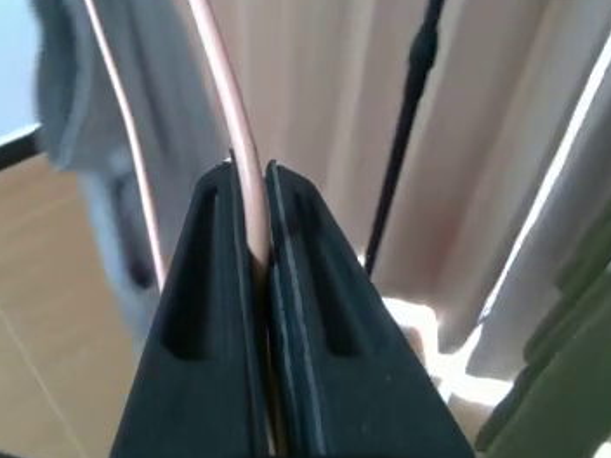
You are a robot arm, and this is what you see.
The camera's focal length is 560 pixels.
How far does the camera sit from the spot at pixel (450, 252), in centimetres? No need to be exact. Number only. 114
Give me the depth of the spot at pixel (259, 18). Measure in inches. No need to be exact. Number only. 45
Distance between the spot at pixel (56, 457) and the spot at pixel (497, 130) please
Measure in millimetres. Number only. 1074
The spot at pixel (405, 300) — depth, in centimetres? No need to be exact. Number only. 133
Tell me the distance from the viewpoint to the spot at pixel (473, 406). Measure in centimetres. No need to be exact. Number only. 119
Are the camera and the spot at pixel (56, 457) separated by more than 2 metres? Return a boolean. False
